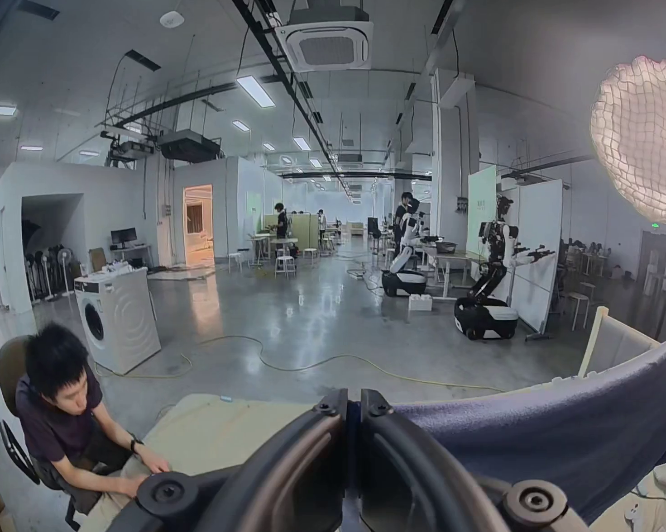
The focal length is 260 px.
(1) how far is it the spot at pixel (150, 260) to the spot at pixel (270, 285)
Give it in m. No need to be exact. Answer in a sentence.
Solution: A string stretched from the spot at pixel (150, 260) to the spot at pixel (270, 285) would measure 4.2 m.
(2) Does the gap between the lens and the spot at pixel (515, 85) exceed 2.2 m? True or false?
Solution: true
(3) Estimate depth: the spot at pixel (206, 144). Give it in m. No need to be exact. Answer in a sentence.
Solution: The depth of the spot at pixel (206, 144) is 5.7 m.
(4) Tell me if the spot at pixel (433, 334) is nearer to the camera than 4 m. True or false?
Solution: true
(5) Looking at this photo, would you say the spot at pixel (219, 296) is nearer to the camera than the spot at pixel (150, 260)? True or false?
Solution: true
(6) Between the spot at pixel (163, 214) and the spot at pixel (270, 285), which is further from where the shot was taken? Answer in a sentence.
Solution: Of the spot at pixel (270, 285) and the spot at pixel (163, 214), the one farther from the camera is the spot at pixel (163, 214).
